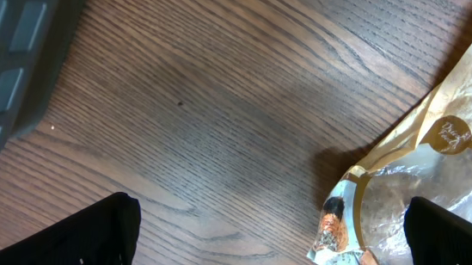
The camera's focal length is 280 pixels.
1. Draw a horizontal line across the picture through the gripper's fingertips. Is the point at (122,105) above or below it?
above
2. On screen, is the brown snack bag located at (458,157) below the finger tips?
no
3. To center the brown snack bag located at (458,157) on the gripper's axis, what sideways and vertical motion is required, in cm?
right: 11.0 centimeters, down: 2.2 centimeters
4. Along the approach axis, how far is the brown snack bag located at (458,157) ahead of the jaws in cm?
6.1 centimeters
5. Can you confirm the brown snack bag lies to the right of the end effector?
yes
